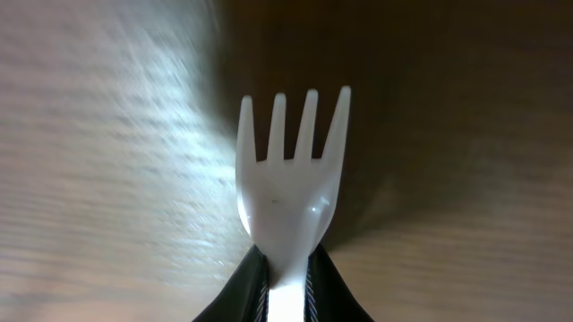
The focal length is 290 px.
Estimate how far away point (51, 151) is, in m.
0.07
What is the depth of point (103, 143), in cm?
7.2
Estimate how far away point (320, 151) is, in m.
0.07
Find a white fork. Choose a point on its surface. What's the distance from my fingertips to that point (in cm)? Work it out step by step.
Where the fingertips would meet: pixel (283, 266), depth: about 9.5 cm
White fork: pixel (287, 188), depth: about 7.4 cm
Ahead = object depth - fingertip depth = 7.4 - 9.5 = -2.1 cm
Right of the fingertips: about 0.1 cm
Down from the fingertips: about -2.8 cm
Distance = sqrt(ahead^2 + right^2 + down^2) = sqrt((-2.1)^2 + 0.1^2 + (-2.8)^2) = 3.5 cm
